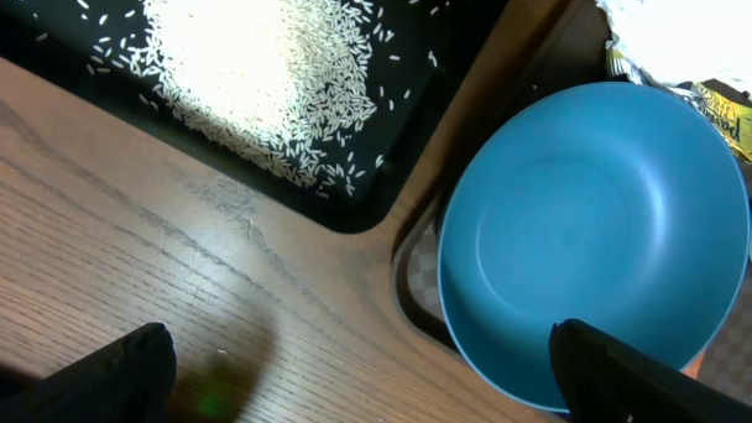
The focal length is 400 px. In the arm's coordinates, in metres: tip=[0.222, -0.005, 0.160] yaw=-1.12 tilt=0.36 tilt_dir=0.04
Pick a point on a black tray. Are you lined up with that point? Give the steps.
Black tray: at (0, 25)
Spot straight below the gripper: (320, 226)
Gap right in the picture ≈ -0.177 m
Gap up in the picture ≈ 0.112 m
Picture right, in the arm's axes = (cos(yaw), sin(yaw)) = (cos(-1.12), sin(-1.12)) = (0.436, -0.900)
Picture up, in the arm's axes = (-sin(yaw), cos(yaw)) = (0.900, 0.436)
Move = gap right × picture right + gap up × picture up = -0.177 × (0.436, -0.900) + 0.112 × (0.900, 0.436) = (0.024, 0.208) m
Goal = tip + move = (0.222, -0.005) + (0.024, 0.208) = (0.246, 0.203) m
Length of the move = √(0.024² + 0.208²) = 0.209 m
Lined up (within 0.02 m)? 0.209 ≥ 0.02, so no
